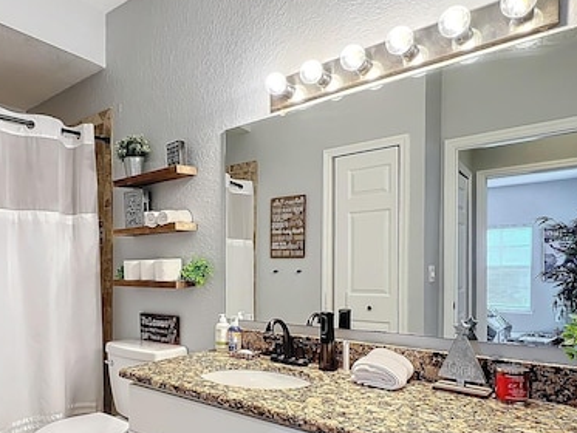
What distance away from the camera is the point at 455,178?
1.49 metres

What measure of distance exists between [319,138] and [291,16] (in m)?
0.51

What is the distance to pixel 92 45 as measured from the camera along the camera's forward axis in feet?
8.43

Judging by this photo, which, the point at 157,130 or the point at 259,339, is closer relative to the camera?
the point at 259,339

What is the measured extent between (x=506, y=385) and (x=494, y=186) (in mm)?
573

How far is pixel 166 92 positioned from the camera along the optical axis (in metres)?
2.33

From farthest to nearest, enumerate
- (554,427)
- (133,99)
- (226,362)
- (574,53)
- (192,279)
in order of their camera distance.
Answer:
(133,99) > (192,279) > (226,362) > (574,53) > (554,427)

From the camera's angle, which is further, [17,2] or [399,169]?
[17,2]

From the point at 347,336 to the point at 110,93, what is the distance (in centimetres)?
194

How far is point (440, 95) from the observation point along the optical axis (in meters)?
1.55

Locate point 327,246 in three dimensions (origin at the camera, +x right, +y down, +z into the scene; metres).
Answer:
(0.14, 0.12, 1.71)

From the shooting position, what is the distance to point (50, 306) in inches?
87.1

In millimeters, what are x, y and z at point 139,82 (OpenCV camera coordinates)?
(-797, -697, 2465)

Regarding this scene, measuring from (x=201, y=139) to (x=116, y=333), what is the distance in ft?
3.94

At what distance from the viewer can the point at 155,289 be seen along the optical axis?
2.28 m

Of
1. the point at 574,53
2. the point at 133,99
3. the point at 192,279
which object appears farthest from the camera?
the point at 133,99

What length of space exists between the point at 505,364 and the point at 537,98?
0.76 metres

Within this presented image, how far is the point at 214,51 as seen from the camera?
2.15m

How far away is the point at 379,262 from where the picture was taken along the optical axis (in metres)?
1.60

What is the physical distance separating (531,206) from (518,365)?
1.48 feet

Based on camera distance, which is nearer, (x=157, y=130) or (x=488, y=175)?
(x=488, y=175)

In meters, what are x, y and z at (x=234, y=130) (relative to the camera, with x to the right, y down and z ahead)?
(-0.24, -0.36, 2.02)

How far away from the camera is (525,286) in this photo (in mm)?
1355
